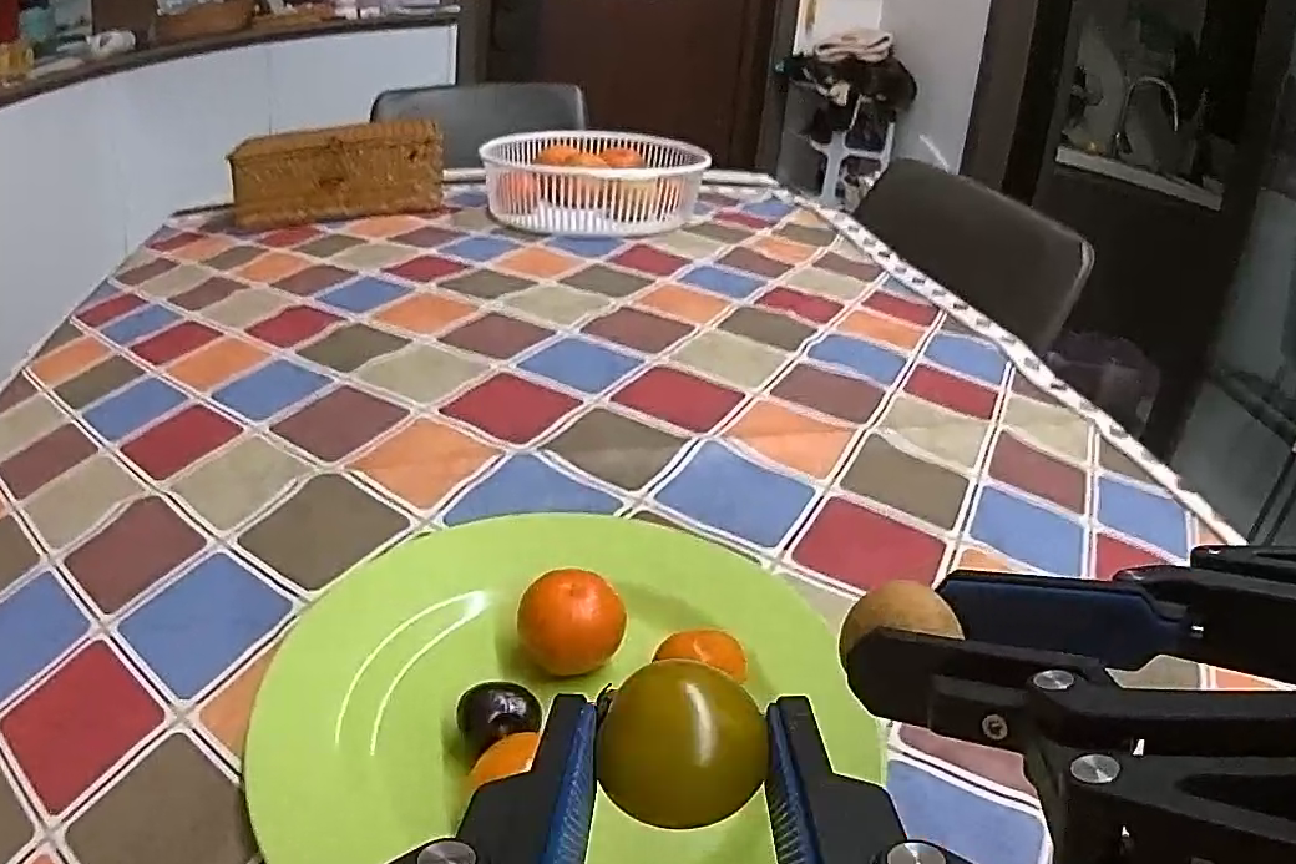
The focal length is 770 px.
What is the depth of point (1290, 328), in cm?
101.6
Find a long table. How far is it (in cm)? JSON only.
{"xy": [565, 375], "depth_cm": 49.2}
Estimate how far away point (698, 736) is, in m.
0.110
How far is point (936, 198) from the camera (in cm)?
77.5
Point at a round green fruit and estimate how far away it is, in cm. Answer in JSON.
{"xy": [686, 743], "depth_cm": 10.9}
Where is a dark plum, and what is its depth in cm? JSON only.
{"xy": [499, 715], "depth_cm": 23.9}
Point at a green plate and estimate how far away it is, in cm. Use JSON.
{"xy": [390, 749], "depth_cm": 24.5}
